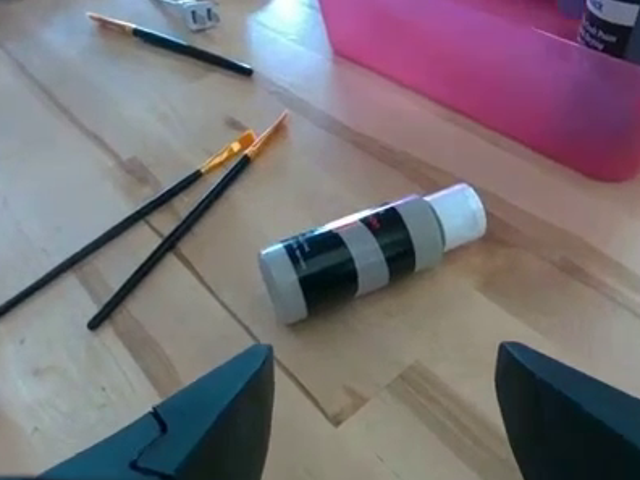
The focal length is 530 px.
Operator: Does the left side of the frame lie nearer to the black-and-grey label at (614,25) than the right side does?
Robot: no
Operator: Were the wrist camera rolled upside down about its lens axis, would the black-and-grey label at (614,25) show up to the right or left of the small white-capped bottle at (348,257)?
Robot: left
